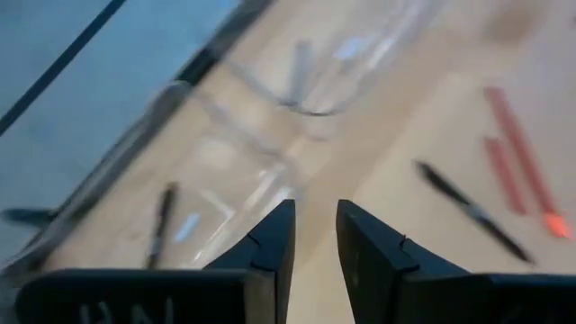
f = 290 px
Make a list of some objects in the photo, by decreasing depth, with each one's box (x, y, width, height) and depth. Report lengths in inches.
- clear plastic container: [224, 0, 219, 139], 14.4 in
- black pen: [147, 183, 31, 86], 13.6 in
- black pen: [416, 161, 118, 103], 12.5 in
- red marker: [484, 86, 88, 152], 11.7 in

